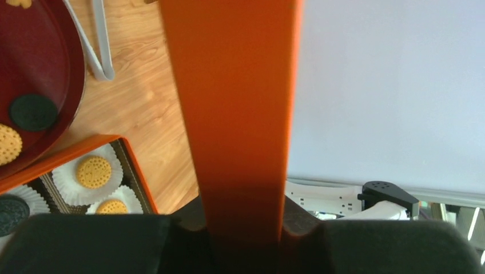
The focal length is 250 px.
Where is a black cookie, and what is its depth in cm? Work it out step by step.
Position in the image: (32, 109)
Edge pixels: (33, 94), (33, 131)
Size in the image = 131 - 94 = 37 px
Physical size ≈ 4.5 cm
Distance = focal length · physical size / size in the image = 250 · 4.5 / 37 = 30.4 cm
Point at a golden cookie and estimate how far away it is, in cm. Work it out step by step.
Position in the image: (93, 172)
Edge pixels: (93, 156), (93, 188)
Size in the image = 188 - 156 = 32 px
Physical size ≈ 4.8 cm
Distance = focal length · physical size / size in the image = 250 · 4.8 / 32 = 37.5 cm
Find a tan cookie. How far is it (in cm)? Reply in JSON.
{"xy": [111, 206], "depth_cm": 8.0}
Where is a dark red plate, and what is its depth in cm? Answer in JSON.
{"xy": [43, 68], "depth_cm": 31.4}
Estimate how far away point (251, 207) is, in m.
0.071
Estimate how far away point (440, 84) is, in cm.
61.5
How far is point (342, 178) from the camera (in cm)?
93.0
